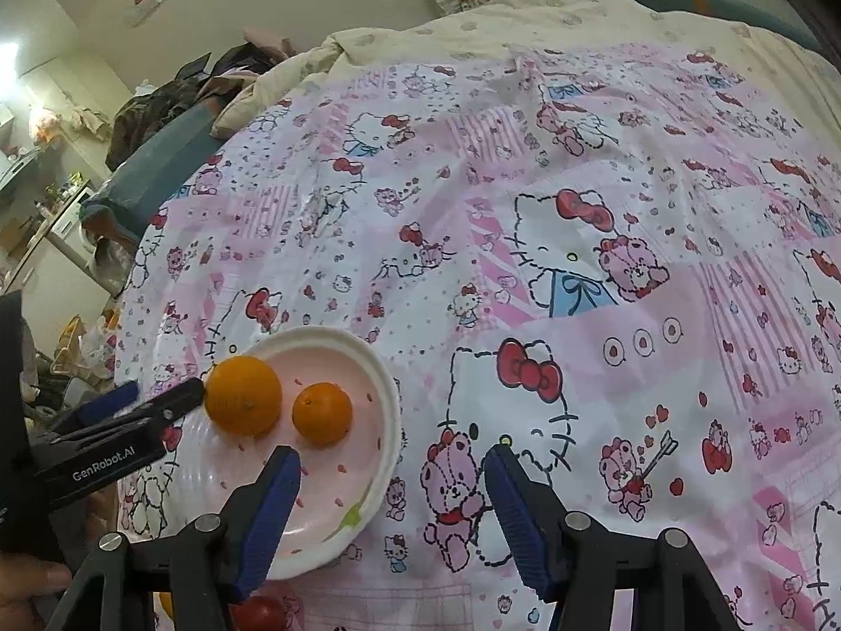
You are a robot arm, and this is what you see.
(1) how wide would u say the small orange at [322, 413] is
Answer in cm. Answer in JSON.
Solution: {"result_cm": 4.3}
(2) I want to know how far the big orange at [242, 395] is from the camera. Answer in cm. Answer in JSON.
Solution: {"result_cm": 24.8}
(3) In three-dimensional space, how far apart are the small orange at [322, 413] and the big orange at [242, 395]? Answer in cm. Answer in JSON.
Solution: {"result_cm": 6.6}
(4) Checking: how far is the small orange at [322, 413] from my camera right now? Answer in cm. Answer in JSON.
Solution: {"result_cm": 23.5}
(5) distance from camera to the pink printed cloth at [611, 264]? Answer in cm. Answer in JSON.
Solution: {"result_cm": 21.8}
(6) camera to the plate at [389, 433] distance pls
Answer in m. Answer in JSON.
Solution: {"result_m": 0.217}
